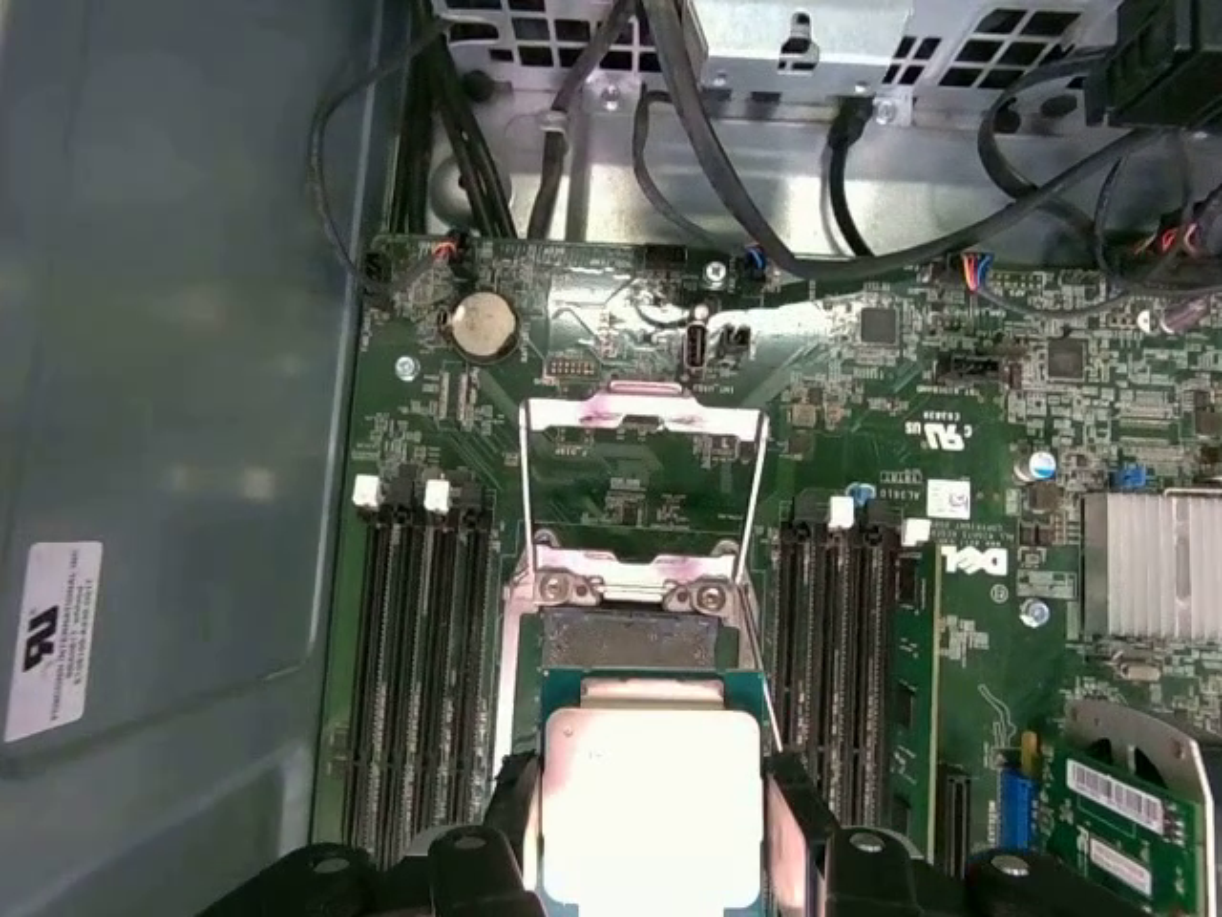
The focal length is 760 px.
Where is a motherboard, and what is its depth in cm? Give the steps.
Location: (936, 478)
Endpoints: (339, 542), (1204, 597)
Span in the image = √((1204 - 339)² + (597 - 542)²) = 867 px
Actual span ≈ 25.4 cm
Distance = focal length · actual span / span in the image = 760 · 25.4 / 867 = 22.3 cm
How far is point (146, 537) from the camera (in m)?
0.14
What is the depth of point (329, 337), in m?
0.22
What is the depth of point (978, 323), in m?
0.23
